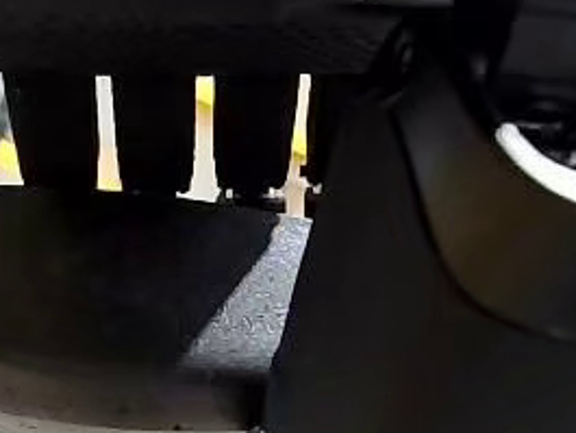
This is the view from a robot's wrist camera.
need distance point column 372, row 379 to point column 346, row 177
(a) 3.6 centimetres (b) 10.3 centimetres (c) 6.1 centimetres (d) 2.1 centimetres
d
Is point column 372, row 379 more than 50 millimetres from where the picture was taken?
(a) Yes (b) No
a
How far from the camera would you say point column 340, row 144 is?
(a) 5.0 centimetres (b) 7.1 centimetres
b
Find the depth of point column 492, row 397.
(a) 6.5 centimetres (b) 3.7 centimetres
a
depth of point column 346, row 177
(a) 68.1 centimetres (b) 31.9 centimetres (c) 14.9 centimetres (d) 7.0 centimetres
d
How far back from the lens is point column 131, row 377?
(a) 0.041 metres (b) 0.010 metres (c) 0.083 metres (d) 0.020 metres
c
